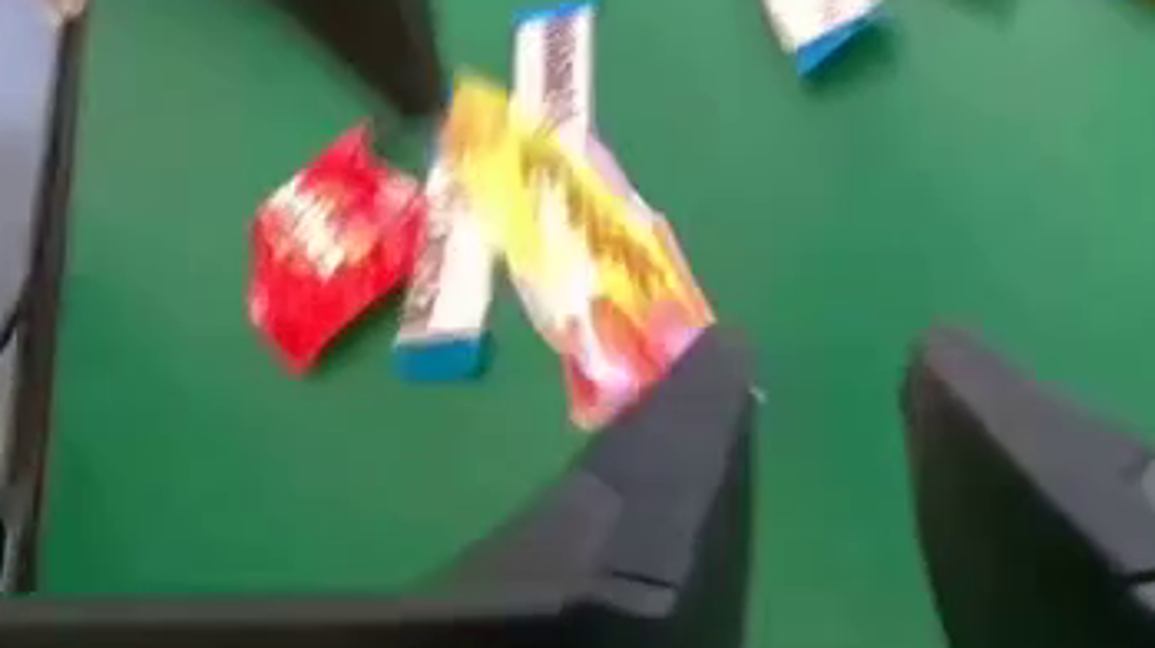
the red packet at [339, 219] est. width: 7.4 cm
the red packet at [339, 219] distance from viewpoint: 38.1 cm
